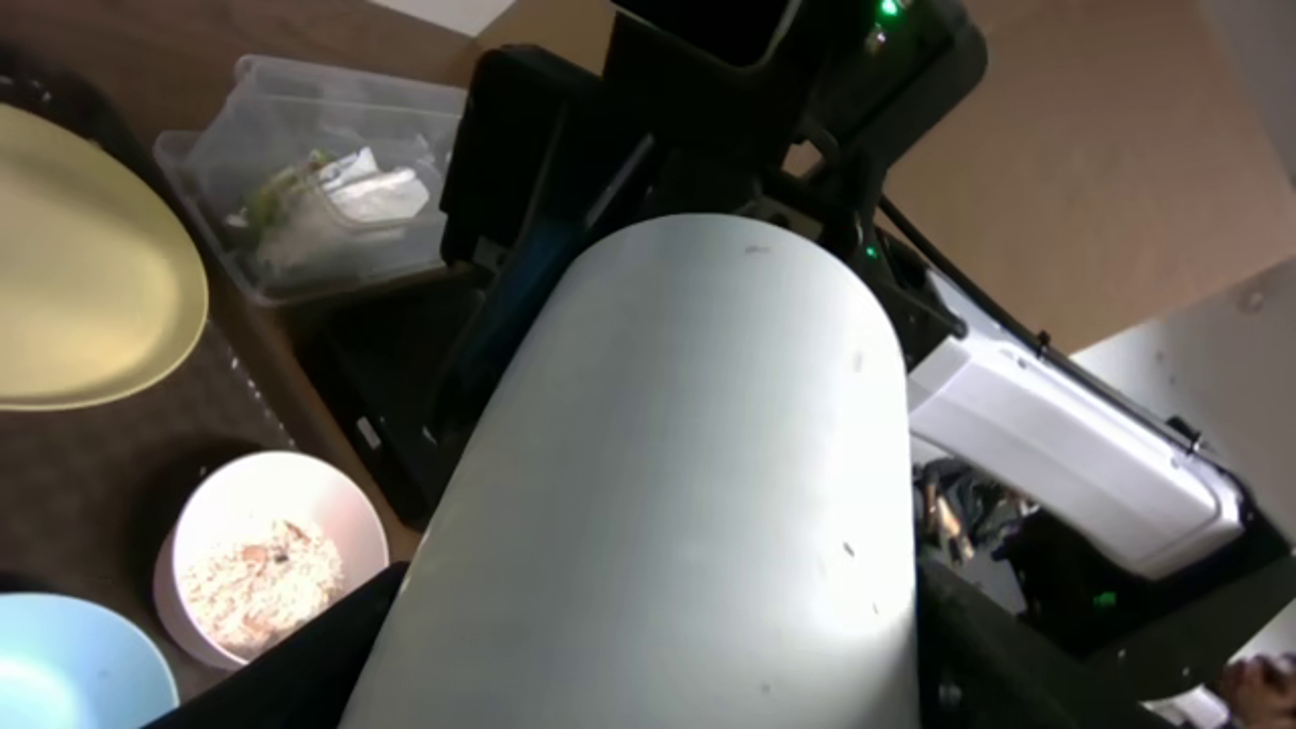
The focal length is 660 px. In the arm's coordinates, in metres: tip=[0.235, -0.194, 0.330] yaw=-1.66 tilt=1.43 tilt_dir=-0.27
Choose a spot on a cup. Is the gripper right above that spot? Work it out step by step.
Cup: pixel (689, 466)
Spot straight below the gripper: (646, 598)
Offset right in the picture ≈ -0.021 m, after correcting for the viewing angle (in raw pixels, the point is right of the landing spot)
Offset up in the picture ≈ -0.001 m
Picture right, in the arm's axes = (cos(yaw), sin(yaw)) = (cos(-1.66), sin(-1.66)) = (-0.089, -0.996)
Picture up, in the arm's axes = (-sin(yaw), cos(yaw)) = (0.996, -0.089)
Move = offset right × picture right + offset up × picture up = -0.021 × (-0.089, -0.996) + (-0.001) × (0.996, -0.089) = (0.001, 0.021) m
New position = tip + move = (0.235, -0.194) + (0.001, 0.021) = (0.236, -0.173) m
Length of the move = √(0.001² + 0.021²) = 0.021 m
Lined up (within 0.02 m)? 0.021 ≥ 0.02, so no
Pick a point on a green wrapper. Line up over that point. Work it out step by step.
Green wrapper: pixel (284, 193)
Spot straight below the gripper: (646, 598)
Offset right in the picture ≈ -0.066 m
Offset up in the picture ≈ 0.357 m
Picture right, in the arm's axes = (cos(yaw), sin(yaw)) = (cos(-1.66), sin(-1.66)) = (-0.089, -0.996)
Picture up, in the arm's axes = (-sin(yaw), cos(yaw)) = (0.996, -0.089)
Move = offset right × picture right + offset up × picture up = -0.066 × (-0.089, -0.996) + 0.357 × (0.996, -0.089) = (0.361, 0.034) m
New position = tip + move = (0.235, -0.194) + (0.361, 0.034) = (0.596, -0.160) m
Length of the move = √(0.361² + 0.034²) = 0.363 m
Lined up already (within 0.02 m)? 0.363 ≥ 0.02, so no
